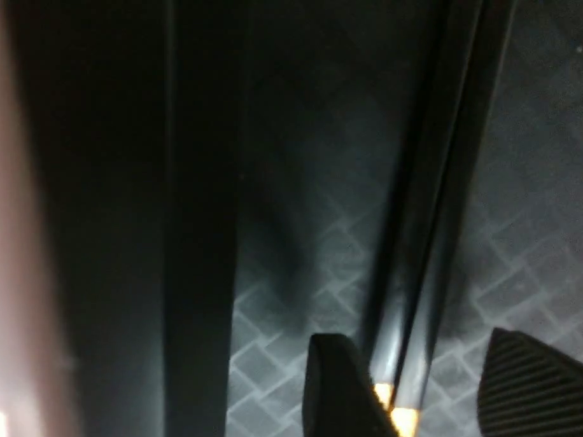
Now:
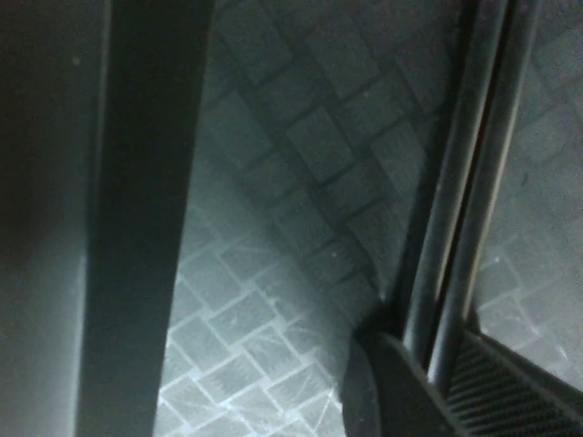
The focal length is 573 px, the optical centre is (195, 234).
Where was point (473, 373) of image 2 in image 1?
on the gripper
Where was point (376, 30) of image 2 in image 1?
out of view
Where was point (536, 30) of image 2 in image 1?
out of view
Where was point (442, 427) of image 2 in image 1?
on the gripper
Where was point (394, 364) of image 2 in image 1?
on the gripper
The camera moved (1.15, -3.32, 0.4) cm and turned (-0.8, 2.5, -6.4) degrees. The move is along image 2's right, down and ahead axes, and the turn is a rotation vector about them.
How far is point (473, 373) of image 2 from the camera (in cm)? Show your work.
In image 1: it moves with the camera, so can't triangulate
Estimated depth ~ 10.3 cm
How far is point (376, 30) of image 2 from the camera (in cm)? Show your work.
In image 1: out of view, so can't triangulate
Estimated depth ~ 9.0 cm
